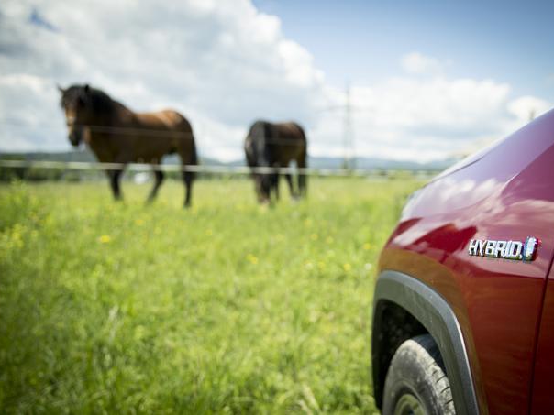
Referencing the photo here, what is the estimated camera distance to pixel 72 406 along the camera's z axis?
2037 millimetres

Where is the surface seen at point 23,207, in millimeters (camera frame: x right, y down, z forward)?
(-3848, 0, 6419)

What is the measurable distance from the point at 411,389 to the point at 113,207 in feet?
23.7

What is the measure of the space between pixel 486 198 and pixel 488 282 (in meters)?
0.22

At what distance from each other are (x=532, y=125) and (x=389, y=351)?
1.04 meters

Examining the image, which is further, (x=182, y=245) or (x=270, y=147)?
(x=270, y=147)

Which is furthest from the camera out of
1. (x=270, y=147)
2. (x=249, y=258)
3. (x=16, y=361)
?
(x=270, y=147)

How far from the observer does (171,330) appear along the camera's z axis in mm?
3112

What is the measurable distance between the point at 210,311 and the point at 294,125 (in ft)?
40.8

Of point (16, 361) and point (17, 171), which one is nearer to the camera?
point (16, 361)

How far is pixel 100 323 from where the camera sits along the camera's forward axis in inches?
117

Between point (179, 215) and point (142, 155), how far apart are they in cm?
383

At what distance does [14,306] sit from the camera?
9.92 feet

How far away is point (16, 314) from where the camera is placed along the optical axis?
290 centimetres

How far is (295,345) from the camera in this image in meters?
2.68

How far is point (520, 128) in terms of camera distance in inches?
42.8

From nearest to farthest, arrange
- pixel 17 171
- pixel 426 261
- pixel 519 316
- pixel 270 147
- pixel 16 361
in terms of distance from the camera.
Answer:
pixel 519 316 < pixel 426 261 < pixel 16 361 < pixel 17 171 < pixel 270 147

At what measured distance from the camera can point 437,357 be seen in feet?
3.88

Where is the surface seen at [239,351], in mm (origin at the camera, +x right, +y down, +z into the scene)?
(-240, 933, 2698)

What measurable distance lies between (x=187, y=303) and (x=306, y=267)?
4.40ft

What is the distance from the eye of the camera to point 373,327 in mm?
1642

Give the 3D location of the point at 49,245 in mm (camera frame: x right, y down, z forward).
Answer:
(-2590, 428, 4800)

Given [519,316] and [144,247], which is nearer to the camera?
[519,316]
